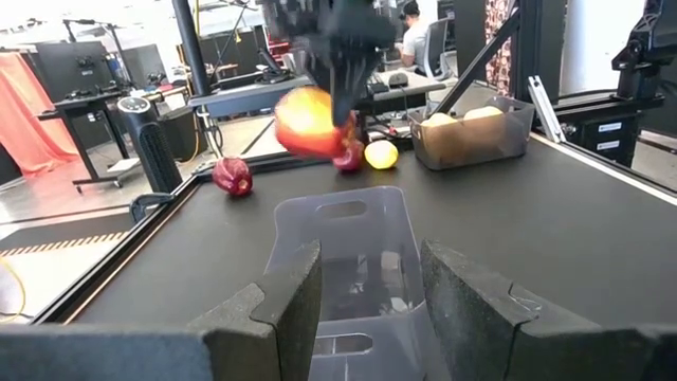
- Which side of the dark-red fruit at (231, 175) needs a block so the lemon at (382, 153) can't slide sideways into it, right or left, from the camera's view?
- Right
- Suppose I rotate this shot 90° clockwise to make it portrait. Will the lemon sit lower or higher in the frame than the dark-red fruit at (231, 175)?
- Lower
